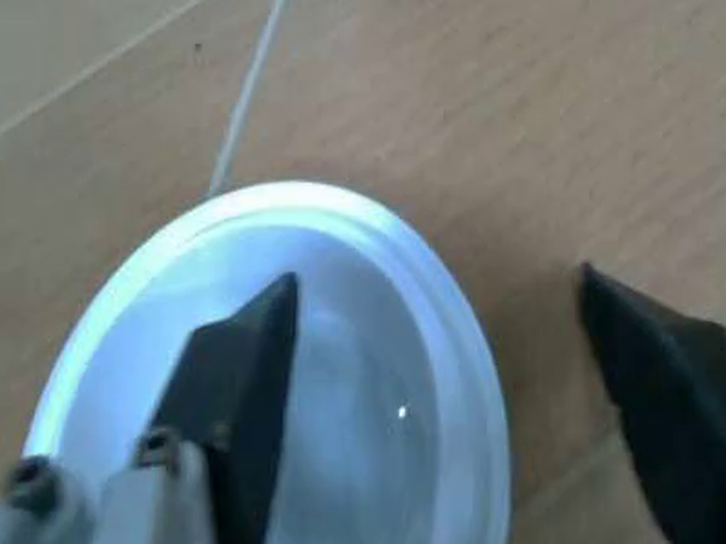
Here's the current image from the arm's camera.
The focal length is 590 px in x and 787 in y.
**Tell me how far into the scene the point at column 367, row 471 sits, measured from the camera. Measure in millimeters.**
135 mm.

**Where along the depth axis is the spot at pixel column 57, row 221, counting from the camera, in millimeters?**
160 mm.

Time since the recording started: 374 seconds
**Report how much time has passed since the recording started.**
374 seconds have passed since the recording started.

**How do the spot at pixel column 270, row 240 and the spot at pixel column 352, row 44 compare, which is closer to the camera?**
The spot at pixel column 270, row 240.

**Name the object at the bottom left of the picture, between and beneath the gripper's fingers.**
It is a round white dish that looks like a bowl.

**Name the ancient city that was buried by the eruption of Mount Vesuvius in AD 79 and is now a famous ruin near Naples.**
The city is Pompeii.

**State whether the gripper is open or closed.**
The gripper is open, with a wide gap between its two dark fingers.

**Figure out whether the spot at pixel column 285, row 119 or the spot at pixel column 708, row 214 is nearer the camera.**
The spot at pixel column 708, row 214.

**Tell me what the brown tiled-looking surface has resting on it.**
A white bowl-like dish is resting on the brown surface.

